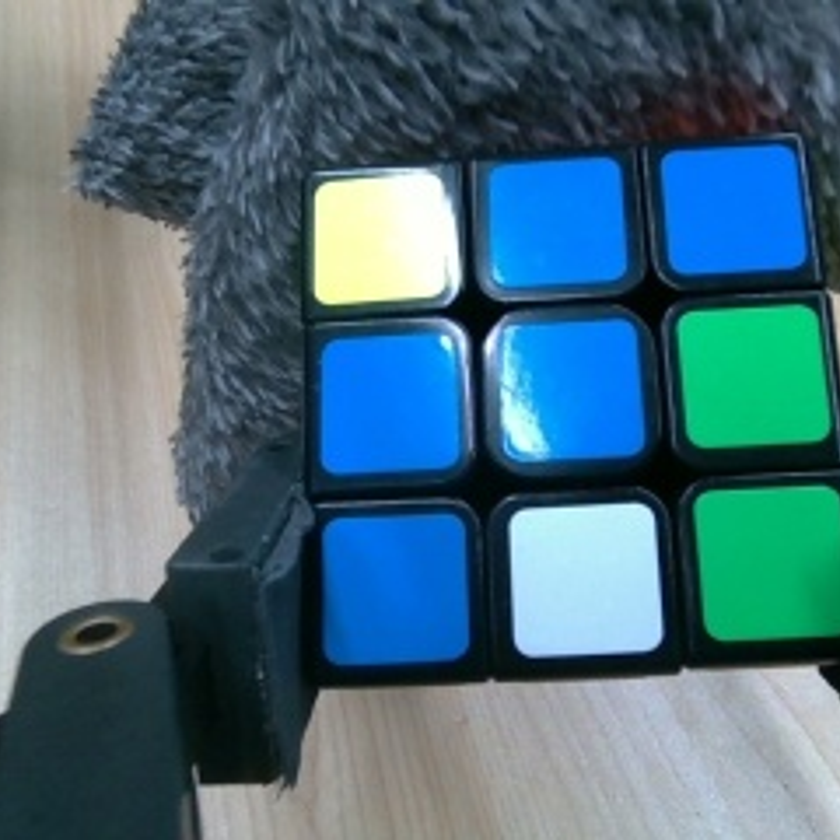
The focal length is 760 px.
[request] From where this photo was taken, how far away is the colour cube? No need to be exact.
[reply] 3 inches
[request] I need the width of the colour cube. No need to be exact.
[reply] 2 inches
